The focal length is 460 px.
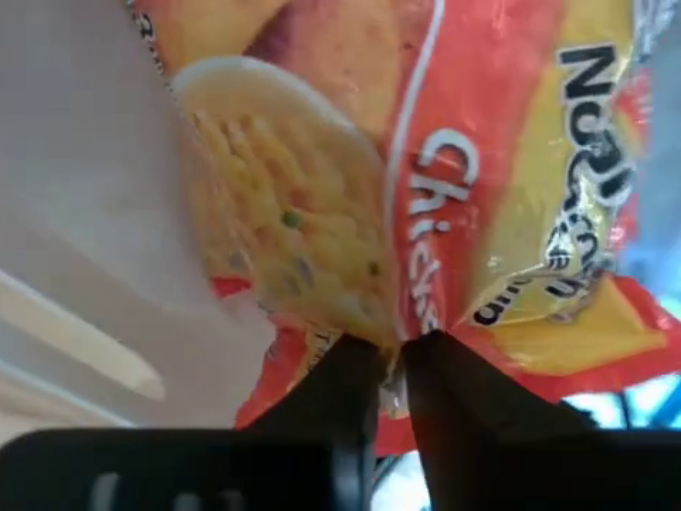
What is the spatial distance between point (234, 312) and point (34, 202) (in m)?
0.089

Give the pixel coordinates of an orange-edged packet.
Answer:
[457,186]

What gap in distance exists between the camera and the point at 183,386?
0.688 feet

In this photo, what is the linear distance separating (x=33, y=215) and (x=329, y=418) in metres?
0.135

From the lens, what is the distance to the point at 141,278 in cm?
17.7

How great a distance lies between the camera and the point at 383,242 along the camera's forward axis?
88 millimetres

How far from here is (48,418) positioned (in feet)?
0.589

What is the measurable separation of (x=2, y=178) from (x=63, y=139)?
2.1 cm

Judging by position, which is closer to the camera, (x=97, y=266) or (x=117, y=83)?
(x=117, y=83)

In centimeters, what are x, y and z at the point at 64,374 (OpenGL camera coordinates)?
(-10.6, -4.5, -17.6)

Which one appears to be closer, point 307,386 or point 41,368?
point 307,386

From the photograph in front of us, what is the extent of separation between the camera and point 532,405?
0.209 feet

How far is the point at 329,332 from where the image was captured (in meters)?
0.100

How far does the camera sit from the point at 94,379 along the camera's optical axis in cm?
18.3

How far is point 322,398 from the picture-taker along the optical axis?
0.067 meters

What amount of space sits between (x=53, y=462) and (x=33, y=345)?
0.158 metres

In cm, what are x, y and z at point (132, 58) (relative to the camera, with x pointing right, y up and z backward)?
(-6.5, 6.2, -14.5)

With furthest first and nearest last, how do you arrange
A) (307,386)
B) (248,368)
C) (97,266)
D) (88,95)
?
(248,368) → (97,266) → (88,95) → (307,386)
